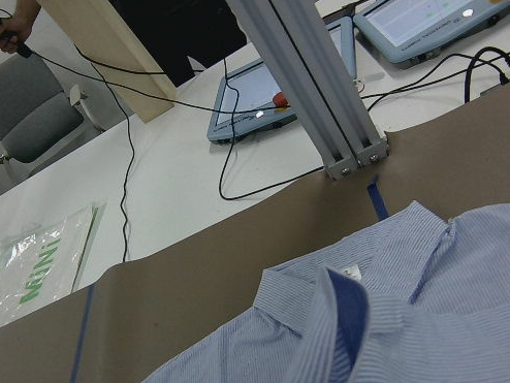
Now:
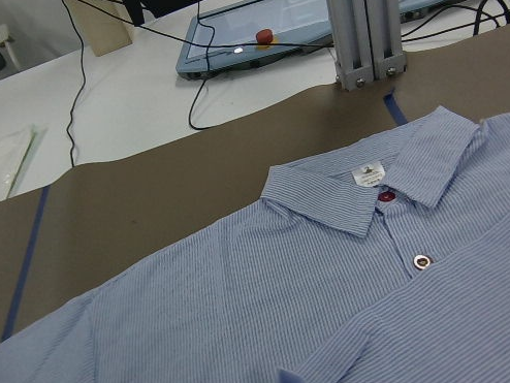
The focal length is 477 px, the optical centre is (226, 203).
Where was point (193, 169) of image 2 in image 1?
[203, 270]
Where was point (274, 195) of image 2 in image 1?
[263, 302]
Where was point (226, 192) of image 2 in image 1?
[228, 296]
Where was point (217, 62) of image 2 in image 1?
[241, 128]
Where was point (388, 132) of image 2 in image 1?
[367, 230]
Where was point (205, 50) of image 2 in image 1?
[231, 116]
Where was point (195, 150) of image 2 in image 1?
[206, 248]
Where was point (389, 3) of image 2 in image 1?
[353, 107]
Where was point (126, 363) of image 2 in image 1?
out of view
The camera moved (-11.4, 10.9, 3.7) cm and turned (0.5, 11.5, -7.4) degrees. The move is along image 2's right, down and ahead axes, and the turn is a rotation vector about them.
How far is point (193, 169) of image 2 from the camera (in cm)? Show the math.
Match in image 1: (203, 270)
Lens distortion: small
Without the rotation = (203, 270) rotated by (-0.5, -11.5, 7.4) degrees = (96, 267)
Parallax in y = 267 - 169 = 98 px
Pixels from centre = 267 - 203 = 64 px
Depth = (focal length * move down - pixels from centre * move ahead) / parallax = (477 * 10.9 - 64 * 3.7) / 98 = (5199.3 - 236.8) / 98 = 4962.5 / 98 = 50.6 cm
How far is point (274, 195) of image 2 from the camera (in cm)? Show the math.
Match in image 1: (263, 302)
Lens distortion: small
Without the rotation = (263, 302) rotated by (-0.5, -11.5, 7.4) degrees = (154, 305)
Parallax in x = 154 - 274 = -120 px
Pixels from centre = 154 - 226 = -72 px
Depth = (focal length * move right - pixels from centre * move ahead) / parallax = (477 * (-11.4) - (-72) * 3.7) / (-120) = (-5437.8 - (-266.4)) / (-120) = -5171.4 / (-120) = 43.1 cm
